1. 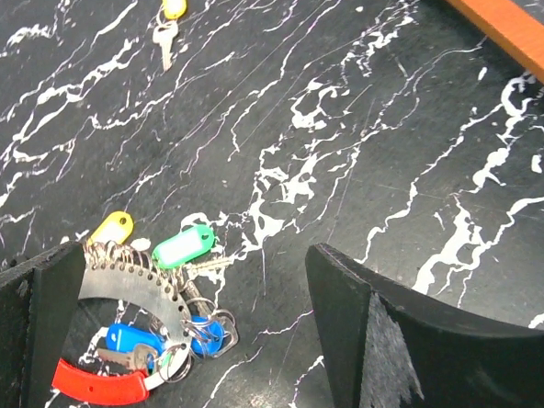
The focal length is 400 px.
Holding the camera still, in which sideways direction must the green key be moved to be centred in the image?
right
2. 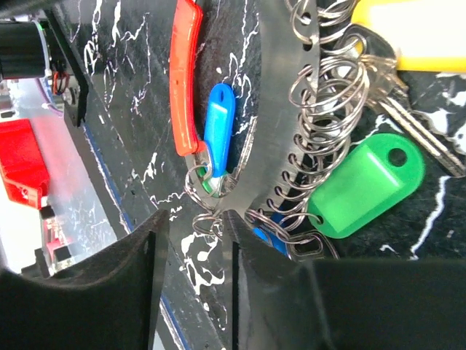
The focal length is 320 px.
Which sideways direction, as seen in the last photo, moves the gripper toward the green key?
right
